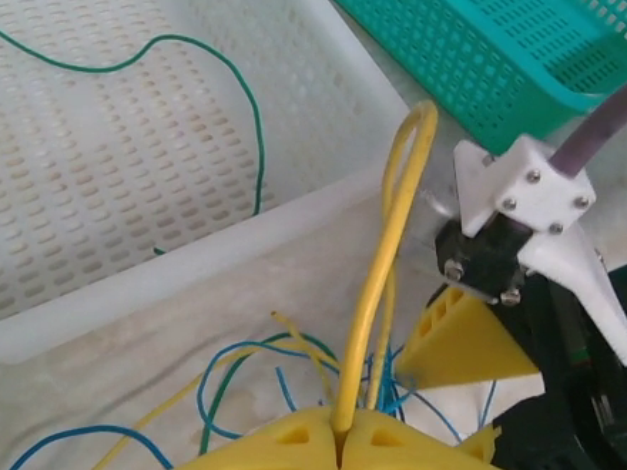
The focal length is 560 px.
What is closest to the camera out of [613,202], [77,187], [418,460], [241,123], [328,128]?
[418,460]

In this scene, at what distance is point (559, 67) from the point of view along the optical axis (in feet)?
1.524

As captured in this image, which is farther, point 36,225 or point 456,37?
point 456,37

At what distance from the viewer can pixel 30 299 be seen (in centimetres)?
30.6

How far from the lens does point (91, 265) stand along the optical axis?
31.9cm

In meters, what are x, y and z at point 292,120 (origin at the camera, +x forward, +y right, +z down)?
(0.343, -0.012, -0.070)

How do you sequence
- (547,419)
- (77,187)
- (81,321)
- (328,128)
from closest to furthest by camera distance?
1. (547,419)
2. (81,321)
3. (328,128)
4. (77,187)

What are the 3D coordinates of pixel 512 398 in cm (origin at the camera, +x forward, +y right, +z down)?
(32.4, 11.7, 9.6)

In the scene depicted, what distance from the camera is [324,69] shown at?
0.304 m

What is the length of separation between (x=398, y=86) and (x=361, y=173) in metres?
0.199

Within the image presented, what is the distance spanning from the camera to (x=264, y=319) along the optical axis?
32.5 cm

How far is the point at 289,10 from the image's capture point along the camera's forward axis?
1.038ft

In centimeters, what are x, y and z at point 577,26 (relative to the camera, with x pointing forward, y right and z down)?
(49.5, 24.0, -18.9)

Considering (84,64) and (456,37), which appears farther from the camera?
(84,64)

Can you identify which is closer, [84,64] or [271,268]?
[271,268]

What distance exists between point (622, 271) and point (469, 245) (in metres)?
0.071

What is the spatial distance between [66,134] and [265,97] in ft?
0.419

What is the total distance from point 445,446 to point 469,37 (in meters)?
0.308

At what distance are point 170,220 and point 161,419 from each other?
0.115 m

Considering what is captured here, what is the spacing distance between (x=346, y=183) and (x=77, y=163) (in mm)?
188

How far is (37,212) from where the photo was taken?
329mm

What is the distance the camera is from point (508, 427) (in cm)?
16.4

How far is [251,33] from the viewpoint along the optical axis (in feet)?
1.162
